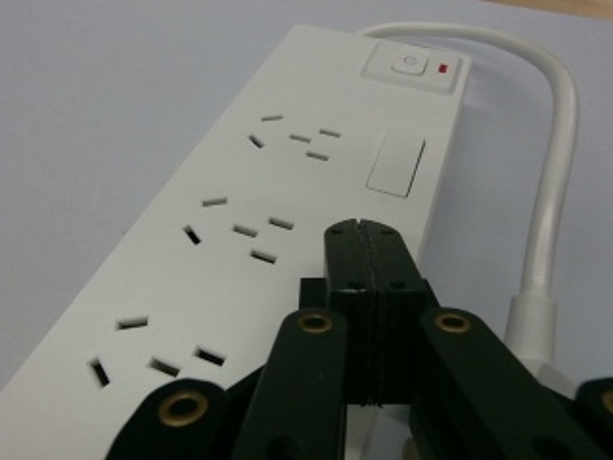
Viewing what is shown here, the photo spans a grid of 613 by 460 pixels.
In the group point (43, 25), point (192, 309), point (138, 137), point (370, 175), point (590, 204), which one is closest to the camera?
point (192, 309)

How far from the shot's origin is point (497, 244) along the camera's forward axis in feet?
0.489

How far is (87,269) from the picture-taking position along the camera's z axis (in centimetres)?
14.7

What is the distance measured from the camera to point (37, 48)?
0.238m

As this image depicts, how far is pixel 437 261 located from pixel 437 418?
8.5 centimetres

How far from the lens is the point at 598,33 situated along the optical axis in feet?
0.761

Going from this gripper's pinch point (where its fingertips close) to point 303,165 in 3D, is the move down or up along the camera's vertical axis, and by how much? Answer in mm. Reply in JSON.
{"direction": "up", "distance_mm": 28}

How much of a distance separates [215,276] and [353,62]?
113mm

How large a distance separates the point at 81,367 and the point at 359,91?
0.430 ft

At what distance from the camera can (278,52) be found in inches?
7.22

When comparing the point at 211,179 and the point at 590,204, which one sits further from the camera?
the point at 590,204

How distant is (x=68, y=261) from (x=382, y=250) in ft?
0.386

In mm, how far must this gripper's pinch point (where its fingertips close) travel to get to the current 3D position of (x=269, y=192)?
37

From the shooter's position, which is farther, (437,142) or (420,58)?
(420,58)

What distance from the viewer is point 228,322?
4.22 inches

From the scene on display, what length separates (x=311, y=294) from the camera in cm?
8.8

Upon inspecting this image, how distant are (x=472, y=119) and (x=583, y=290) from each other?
0.092m

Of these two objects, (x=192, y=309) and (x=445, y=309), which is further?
(x=192, y=309)

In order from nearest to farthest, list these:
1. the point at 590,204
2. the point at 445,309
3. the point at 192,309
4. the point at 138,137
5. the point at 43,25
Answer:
the point at 445,309 → the point at 192,309 → the point at 590,204 → the point at 138,137 → the point at 43,25

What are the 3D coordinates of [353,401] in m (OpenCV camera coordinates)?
(0.009, 0.033, 0.079)

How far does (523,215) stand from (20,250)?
0.187 meters

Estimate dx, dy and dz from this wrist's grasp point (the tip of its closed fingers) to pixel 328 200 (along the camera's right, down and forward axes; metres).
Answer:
(-0.006, -0.016, 0.018)

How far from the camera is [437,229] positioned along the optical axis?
15.5 cm

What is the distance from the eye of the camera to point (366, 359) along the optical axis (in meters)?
0.078

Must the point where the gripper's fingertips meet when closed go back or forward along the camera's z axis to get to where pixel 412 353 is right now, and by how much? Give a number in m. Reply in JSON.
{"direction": "back", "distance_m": 0.036}

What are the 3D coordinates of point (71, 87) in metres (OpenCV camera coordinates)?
(-0.119, -0.072, 0.214)

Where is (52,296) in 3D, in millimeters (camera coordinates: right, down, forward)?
(-85, 22, 141)
